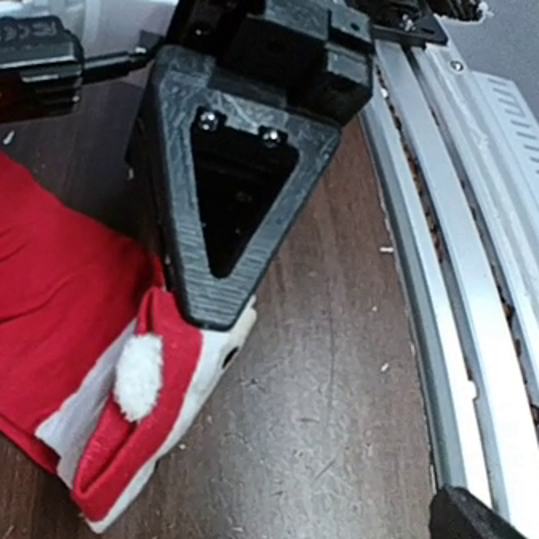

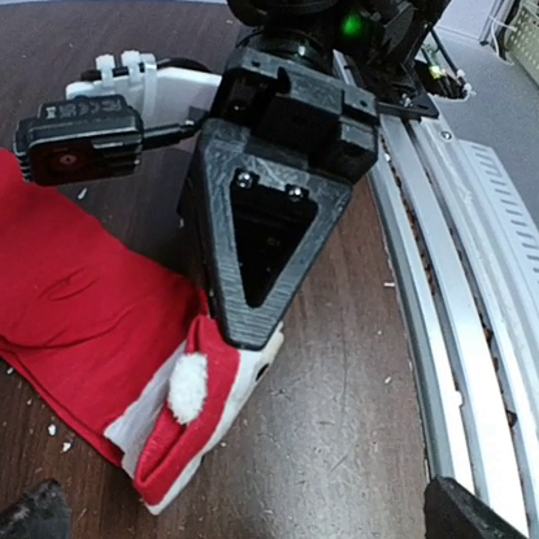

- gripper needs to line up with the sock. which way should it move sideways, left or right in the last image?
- left
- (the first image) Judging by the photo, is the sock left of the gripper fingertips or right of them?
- left
